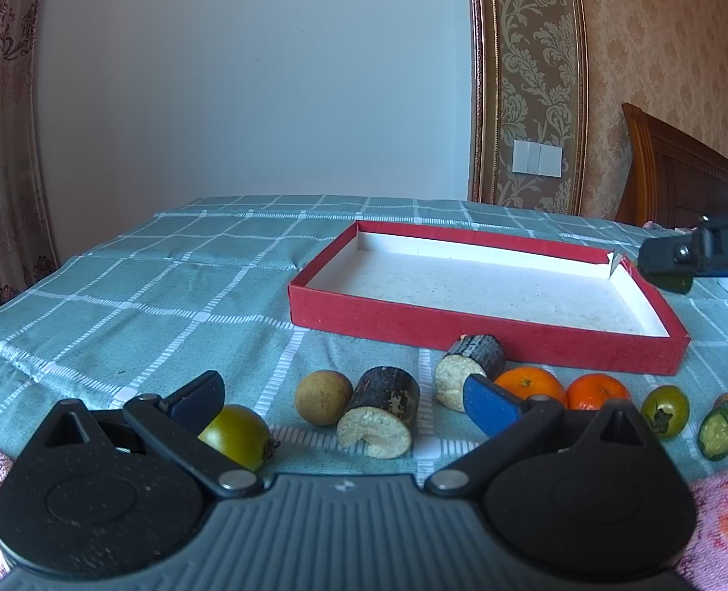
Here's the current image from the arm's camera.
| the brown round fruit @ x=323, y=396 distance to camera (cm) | 17.1 |
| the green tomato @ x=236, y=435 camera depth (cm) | 14.1 |
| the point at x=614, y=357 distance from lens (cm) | 20.8 |
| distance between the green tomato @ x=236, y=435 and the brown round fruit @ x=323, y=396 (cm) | 4.8 |
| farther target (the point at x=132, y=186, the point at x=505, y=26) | point at x=132, y=186 |
